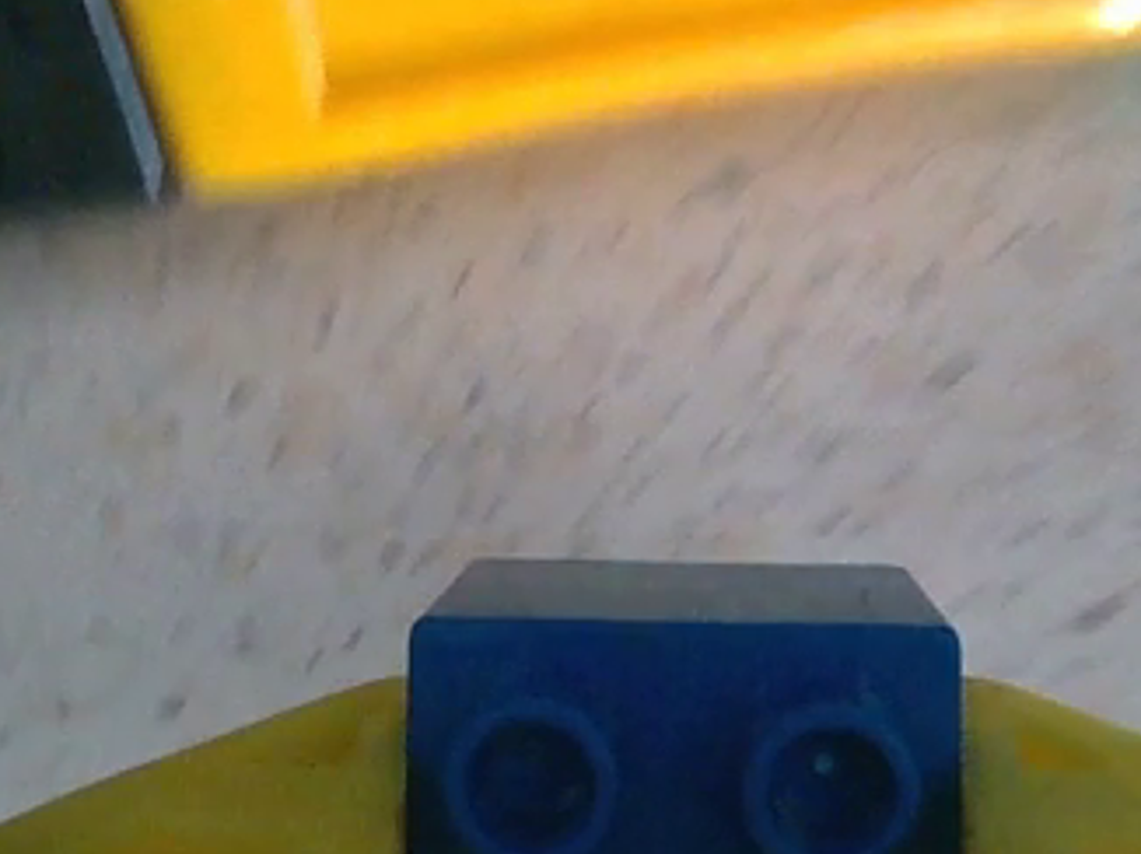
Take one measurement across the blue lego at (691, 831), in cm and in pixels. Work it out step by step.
Real size ≈ 2.9 cm
Endpoints: (407, 831), (960, 831)
Apparent size = 960 − 407 = 553 px
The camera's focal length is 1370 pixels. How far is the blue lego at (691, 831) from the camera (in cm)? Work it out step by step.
Distance = focal length × real size / apparent size = 1370 × 2.9 / 553 = 7.2 cm
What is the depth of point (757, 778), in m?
0.073
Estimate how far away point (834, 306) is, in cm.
17.9
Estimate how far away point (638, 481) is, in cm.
17.2
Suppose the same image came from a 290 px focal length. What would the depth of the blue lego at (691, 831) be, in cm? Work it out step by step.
Distance = focal length × real size / apparent size = 290 × 2.9 / 553 = 1.5 cm
